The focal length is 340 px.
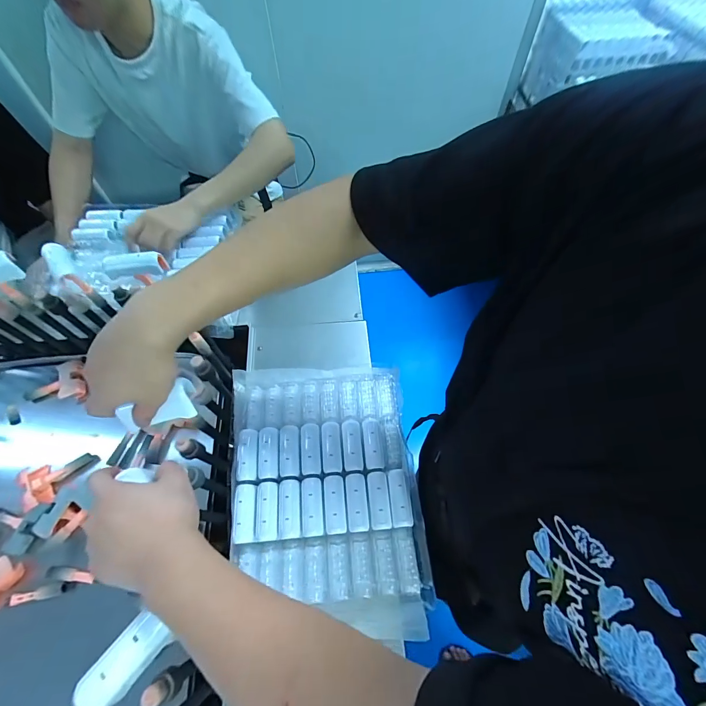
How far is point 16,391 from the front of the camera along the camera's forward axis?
29.02 inches

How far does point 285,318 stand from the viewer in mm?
714

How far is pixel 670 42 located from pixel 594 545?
1.48m

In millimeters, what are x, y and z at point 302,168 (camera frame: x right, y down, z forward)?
(-190, -695, 1298)

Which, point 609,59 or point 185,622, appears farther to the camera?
point 609,59

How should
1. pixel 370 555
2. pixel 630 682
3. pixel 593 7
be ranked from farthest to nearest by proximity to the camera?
pixel 593 7, pixel 370 555, pixel 630 682

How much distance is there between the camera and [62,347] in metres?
0.68

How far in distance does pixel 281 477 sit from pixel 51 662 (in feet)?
1.63

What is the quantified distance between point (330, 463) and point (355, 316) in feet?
1.09

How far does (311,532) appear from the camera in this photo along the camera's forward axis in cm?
47.3

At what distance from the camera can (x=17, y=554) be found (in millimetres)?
524

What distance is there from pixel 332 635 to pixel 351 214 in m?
0.33

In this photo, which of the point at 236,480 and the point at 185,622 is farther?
the point at 236,480

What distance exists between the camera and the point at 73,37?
0.72m

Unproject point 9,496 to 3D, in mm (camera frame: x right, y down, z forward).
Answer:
(-752, 314, 755)

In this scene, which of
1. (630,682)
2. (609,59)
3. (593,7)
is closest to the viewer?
(630,682)

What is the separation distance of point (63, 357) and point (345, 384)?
22.90 inches

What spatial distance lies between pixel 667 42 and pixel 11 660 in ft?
6.66

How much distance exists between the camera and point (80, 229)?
73.7cm

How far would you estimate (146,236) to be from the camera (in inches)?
25.47

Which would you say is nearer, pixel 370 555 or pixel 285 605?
pixel 285 605

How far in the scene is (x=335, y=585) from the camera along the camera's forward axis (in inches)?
17.66

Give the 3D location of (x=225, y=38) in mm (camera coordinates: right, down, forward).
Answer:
(-270, -664, 727)
